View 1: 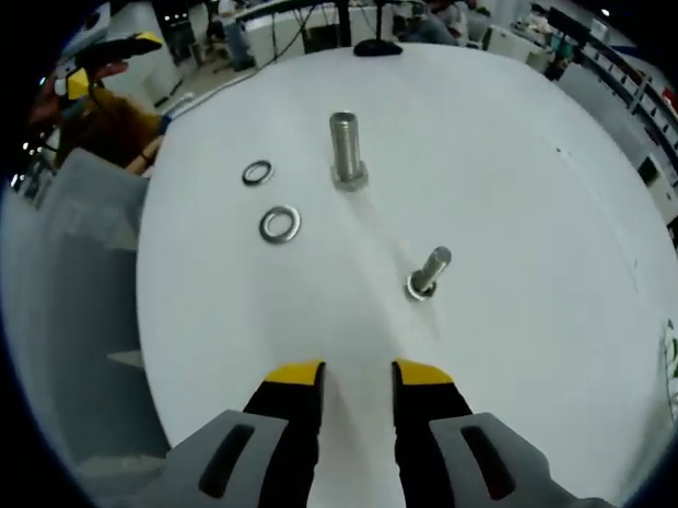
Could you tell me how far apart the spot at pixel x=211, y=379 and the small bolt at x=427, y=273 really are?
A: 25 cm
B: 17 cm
B
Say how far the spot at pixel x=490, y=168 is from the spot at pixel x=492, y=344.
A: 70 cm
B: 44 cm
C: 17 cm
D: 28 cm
C
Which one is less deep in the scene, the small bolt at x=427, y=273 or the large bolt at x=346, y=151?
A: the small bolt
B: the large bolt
A
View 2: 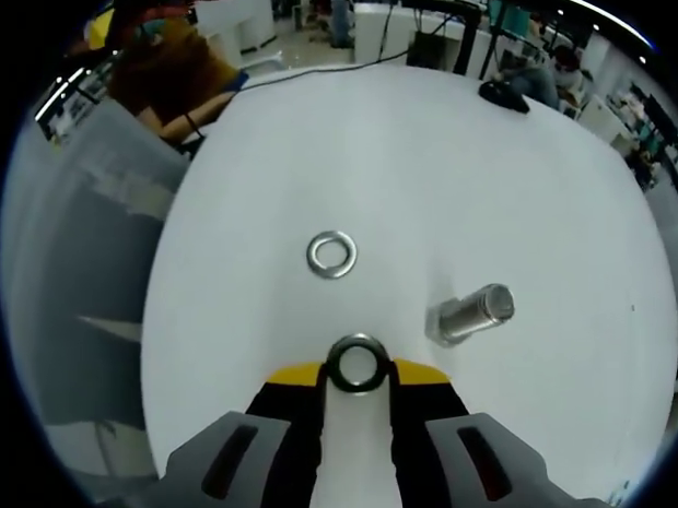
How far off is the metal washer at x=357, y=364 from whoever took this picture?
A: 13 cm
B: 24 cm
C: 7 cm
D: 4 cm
A
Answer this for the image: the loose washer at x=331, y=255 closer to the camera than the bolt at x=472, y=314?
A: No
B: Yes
A
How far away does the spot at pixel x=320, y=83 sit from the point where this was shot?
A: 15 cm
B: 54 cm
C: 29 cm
C
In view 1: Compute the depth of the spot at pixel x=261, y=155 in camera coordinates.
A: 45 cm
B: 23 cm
B
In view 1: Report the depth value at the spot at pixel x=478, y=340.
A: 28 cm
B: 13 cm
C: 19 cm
B
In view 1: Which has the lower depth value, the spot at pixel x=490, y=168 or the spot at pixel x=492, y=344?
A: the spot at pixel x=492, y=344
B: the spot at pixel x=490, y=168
A
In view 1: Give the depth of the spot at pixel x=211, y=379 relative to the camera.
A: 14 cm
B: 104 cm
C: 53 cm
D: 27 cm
A
